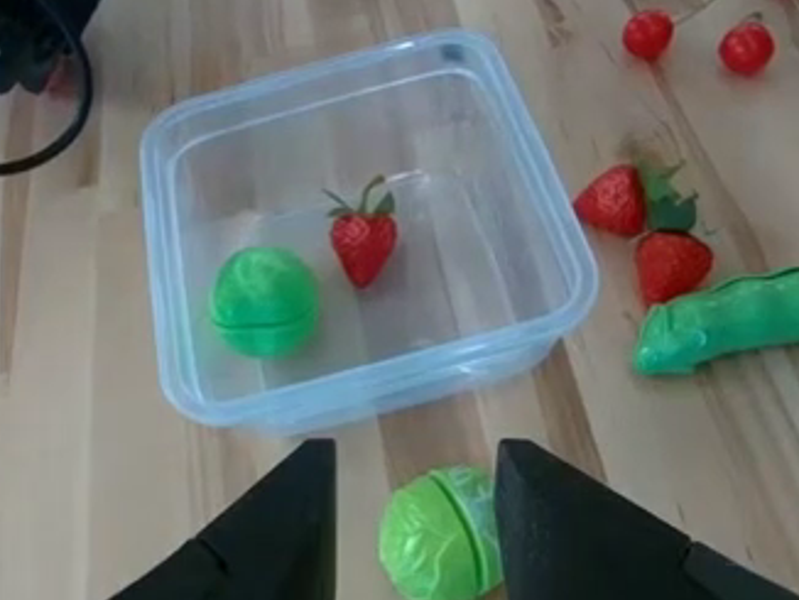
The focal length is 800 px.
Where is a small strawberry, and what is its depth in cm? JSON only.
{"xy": [366, 226], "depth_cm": 36.3}
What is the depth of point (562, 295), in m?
0.330
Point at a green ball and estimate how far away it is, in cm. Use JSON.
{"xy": [437, 522], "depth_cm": 29.2}
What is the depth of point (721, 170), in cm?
39.5
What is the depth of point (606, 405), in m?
0.342
